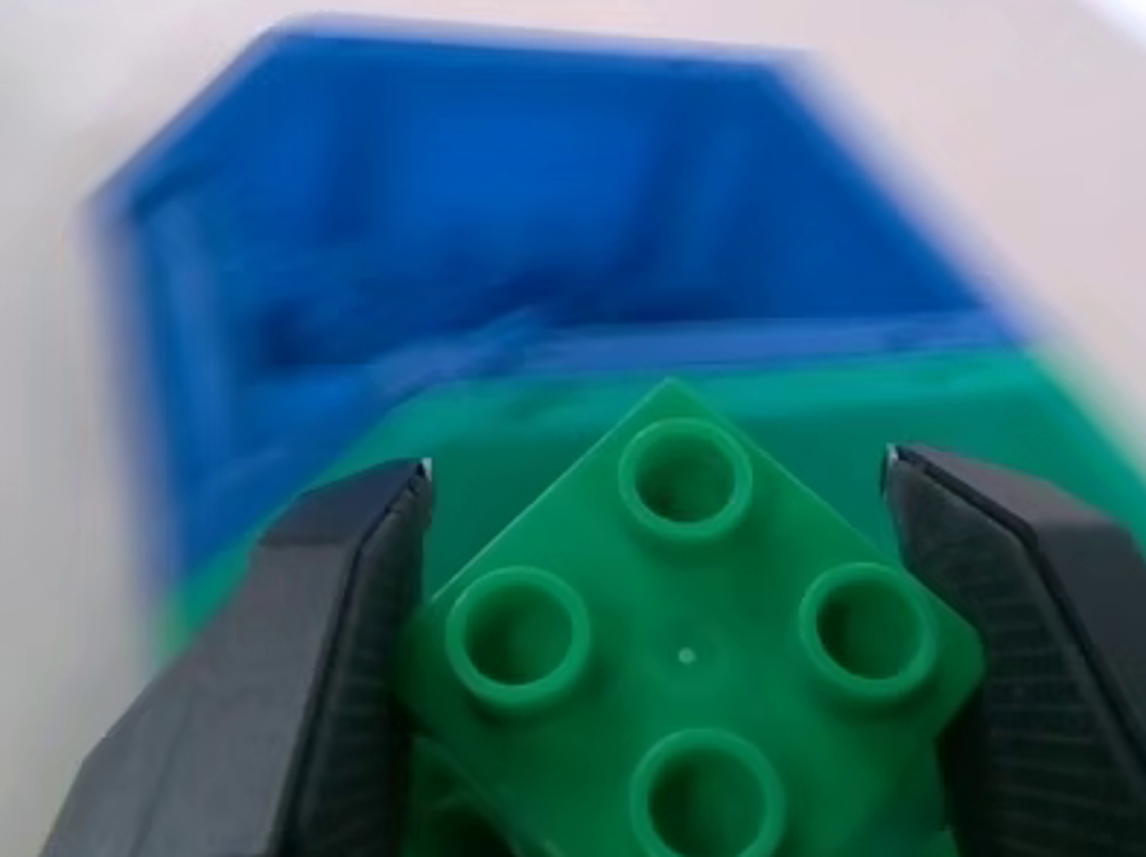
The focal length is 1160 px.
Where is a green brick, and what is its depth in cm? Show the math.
Location: (680, 674)
Edges: (493, 542), (846, 851)
Size in pixels = sqrt((846 - 493)^2 + (851 - 542)^2) = 469 px
Real size: about 3.2 cm
Depth = focal length * real size / size in pixels = 1160 * 3.2 / 469 = 7.9 cm
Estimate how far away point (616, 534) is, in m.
0.084
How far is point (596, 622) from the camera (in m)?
0.080
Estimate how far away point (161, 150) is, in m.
0.243
